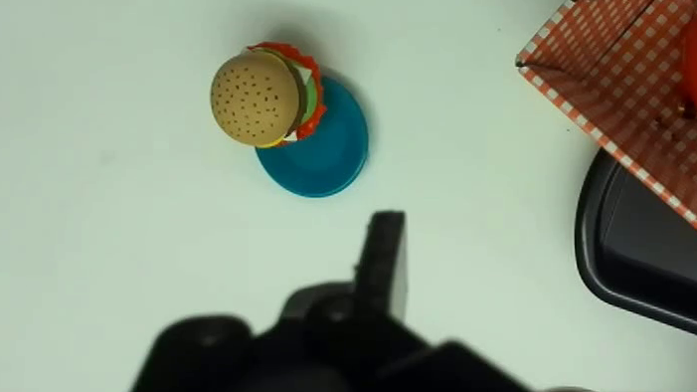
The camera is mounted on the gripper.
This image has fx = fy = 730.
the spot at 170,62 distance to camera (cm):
62.2
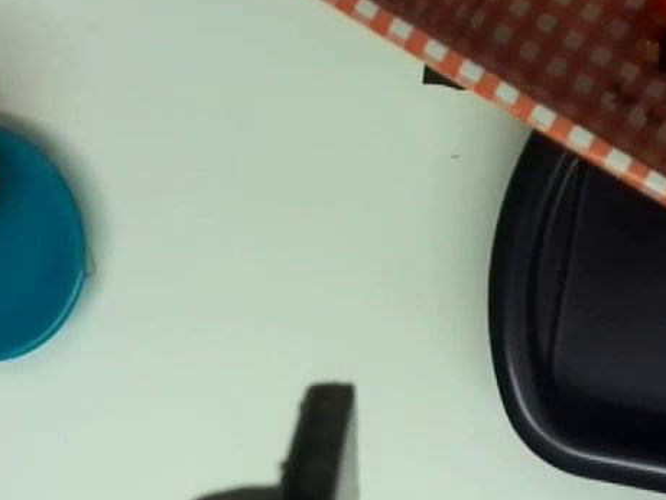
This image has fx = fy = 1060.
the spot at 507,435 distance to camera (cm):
40.9
